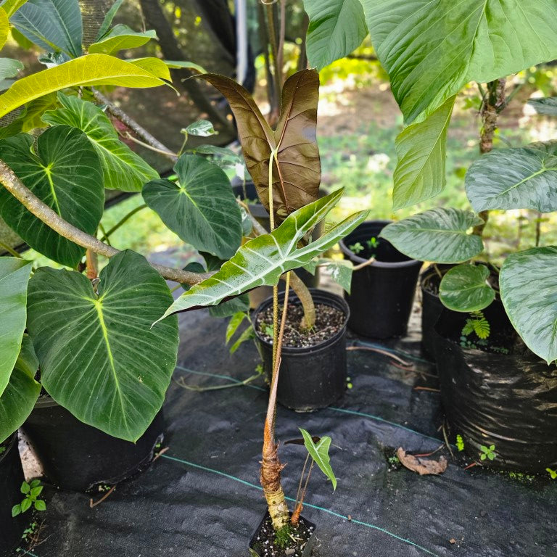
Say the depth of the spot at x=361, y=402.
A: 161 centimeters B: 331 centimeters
A
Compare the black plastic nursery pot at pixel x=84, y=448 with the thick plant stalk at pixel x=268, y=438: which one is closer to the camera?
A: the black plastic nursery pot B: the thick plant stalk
B
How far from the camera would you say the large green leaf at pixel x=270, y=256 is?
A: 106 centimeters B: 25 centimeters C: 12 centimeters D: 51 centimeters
A
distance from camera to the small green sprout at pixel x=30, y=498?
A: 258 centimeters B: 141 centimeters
B
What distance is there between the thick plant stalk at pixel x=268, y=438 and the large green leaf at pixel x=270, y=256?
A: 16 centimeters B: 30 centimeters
B
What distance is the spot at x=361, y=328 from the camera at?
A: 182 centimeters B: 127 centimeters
A
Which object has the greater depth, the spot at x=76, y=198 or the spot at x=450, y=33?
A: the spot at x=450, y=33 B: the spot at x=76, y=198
B
